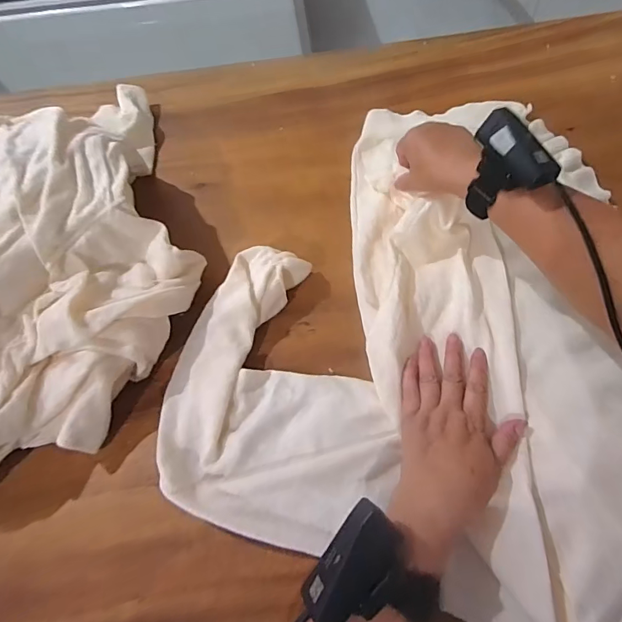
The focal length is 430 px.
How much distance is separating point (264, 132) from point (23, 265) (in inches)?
13.03

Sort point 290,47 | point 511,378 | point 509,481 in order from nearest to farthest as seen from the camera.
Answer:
1. point 509,481
2. point 511,378
3. point 290,47

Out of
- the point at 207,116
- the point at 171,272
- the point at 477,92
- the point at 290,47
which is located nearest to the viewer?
the point at 171,272

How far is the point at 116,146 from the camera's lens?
1.500ft

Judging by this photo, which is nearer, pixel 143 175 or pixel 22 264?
pixel 22 264

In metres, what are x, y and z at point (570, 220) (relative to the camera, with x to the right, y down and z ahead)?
(0.192, -0.067, 0.286)

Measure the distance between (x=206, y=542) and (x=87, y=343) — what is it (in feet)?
0.63

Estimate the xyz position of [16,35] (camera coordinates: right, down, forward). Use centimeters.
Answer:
(-87.7, -84.2, 133.1)

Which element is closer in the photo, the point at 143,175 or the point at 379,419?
the point at 379,419

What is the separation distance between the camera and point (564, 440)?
1.193ft

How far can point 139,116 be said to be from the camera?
60.1 cm

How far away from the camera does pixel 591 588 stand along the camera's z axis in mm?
314

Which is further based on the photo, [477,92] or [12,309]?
[477,92]

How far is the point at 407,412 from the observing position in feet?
1.26

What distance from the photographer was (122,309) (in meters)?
0.41

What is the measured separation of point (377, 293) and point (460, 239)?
11.1cm

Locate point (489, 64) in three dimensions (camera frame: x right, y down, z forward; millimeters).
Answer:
(273, -377, 579)

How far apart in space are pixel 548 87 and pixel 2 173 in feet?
2.21

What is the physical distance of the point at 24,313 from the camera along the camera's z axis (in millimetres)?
416

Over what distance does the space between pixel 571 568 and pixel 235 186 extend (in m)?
0.52

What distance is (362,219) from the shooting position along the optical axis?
49.3 centimetres

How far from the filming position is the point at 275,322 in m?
0.46

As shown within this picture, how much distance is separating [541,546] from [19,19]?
69.55 inches
